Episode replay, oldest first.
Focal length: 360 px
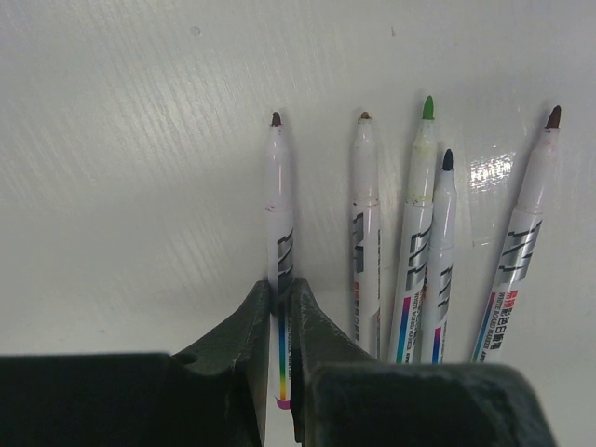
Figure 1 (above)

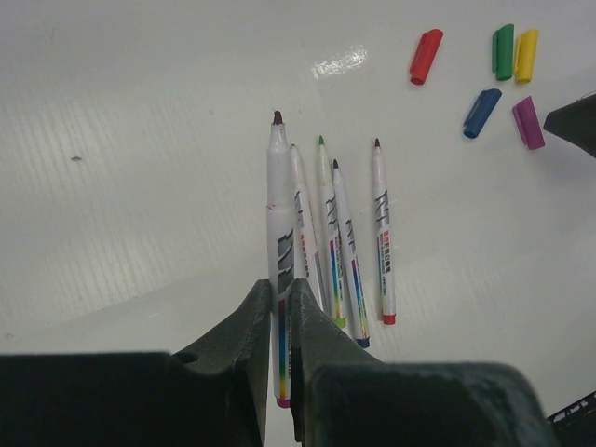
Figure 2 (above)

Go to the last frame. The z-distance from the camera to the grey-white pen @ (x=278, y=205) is 12.7 centimeters.
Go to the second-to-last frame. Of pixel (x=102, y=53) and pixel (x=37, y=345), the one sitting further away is pixel (x=37, y=345).
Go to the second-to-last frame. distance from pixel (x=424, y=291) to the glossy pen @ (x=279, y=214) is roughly 6.7 centimeters
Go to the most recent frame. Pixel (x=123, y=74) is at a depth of 23.0 centimeters.
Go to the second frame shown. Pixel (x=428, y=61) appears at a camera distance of 26.7 centimeters.
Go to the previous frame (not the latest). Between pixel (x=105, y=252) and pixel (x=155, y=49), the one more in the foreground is pixel (x=155, y=49).
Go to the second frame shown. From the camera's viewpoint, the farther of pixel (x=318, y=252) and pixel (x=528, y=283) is pixel (x=528, y=283).
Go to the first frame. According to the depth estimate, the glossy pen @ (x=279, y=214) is 12.8 centimeters from the camera.
